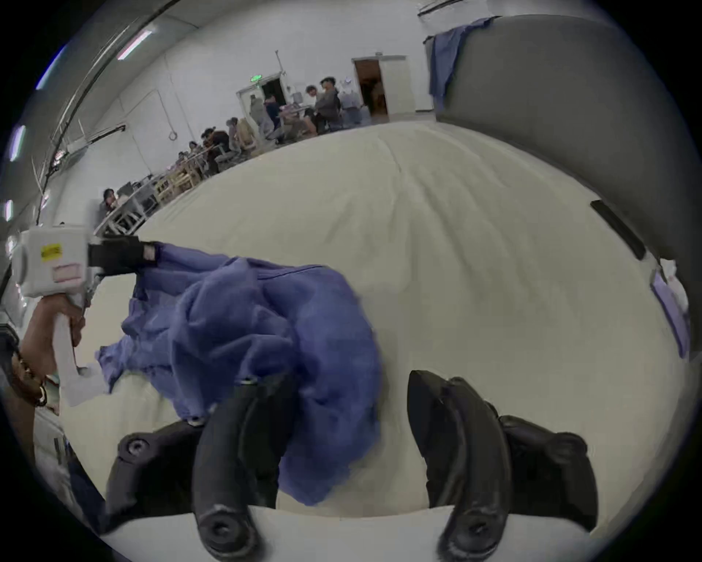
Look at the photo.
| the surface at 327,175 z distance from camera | 0.43 meters |
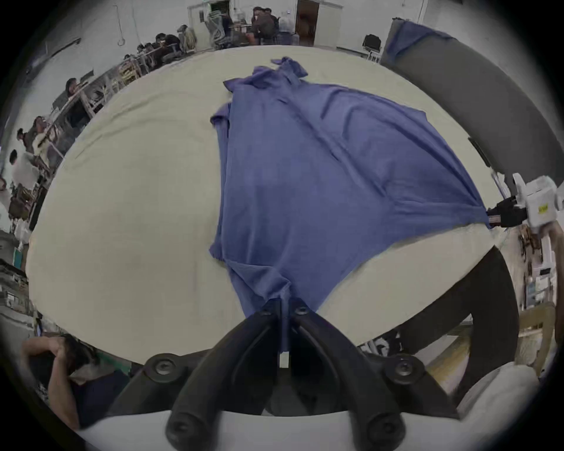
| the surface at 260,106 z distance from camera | 0.22 meters |
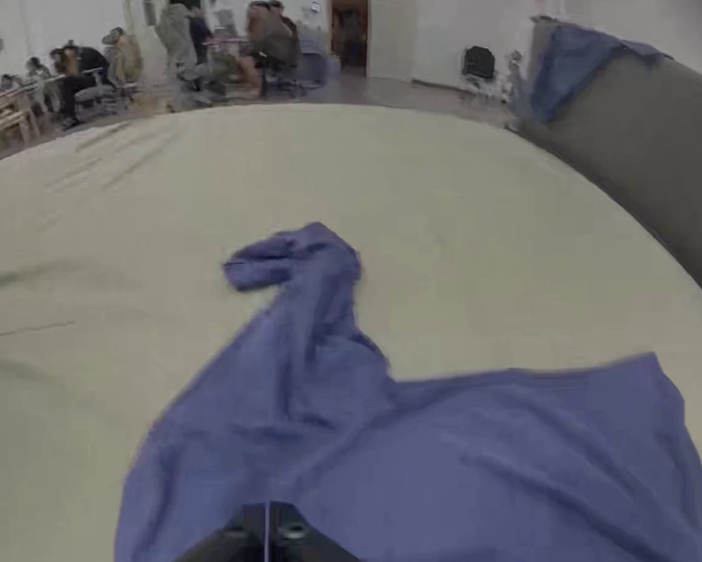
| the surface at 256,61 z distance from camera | 3.40 meters |
